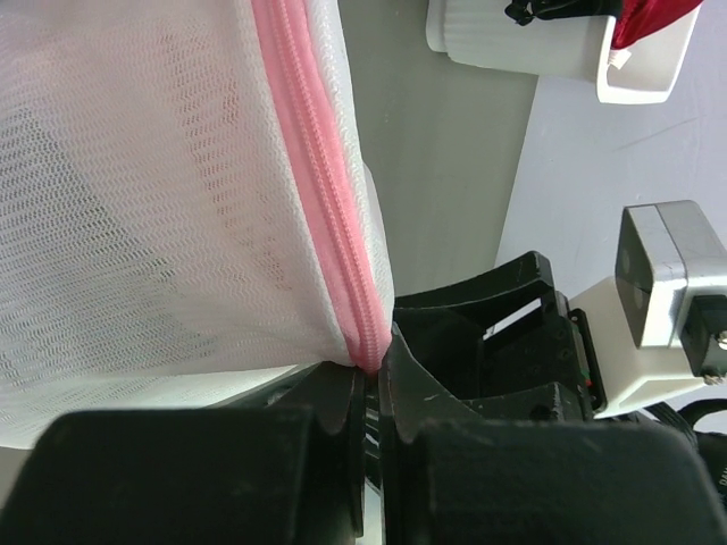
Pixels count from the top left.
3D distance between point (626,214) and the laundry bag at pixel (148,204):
6 inches
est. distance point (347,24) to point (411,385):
13 inches
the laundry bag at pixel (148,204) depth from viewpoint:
4 inches
